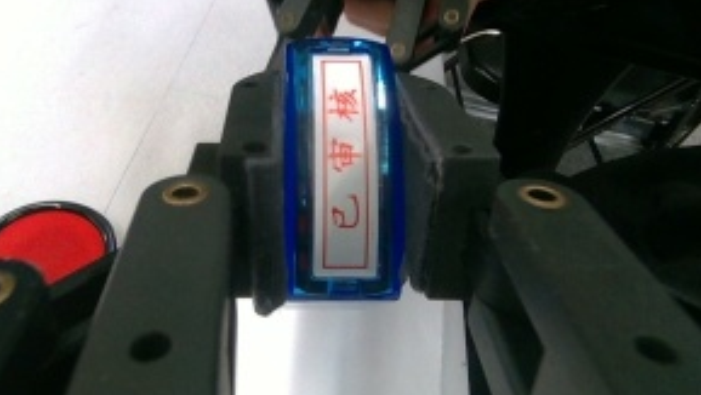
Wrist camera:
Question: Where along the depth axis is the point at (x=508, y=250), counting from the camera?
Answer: Around 79 millimeters.

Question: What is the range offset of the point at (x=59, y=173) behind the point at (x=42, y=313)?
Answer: Around 223 millimeters.

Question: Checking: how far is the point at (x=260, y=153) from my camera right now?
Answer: Around 85 millimeters.

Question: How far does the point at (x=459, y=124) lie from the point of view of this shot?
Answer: Around 97 millimeters.

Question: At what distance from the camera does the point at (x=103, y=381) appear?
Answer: Around 50 millimeters.

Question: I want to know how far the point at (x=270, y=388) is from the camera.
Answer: Around 239 millimeters.

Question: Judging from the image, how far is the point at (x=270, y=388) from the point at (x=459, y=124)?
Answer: Around 182 millimeters.

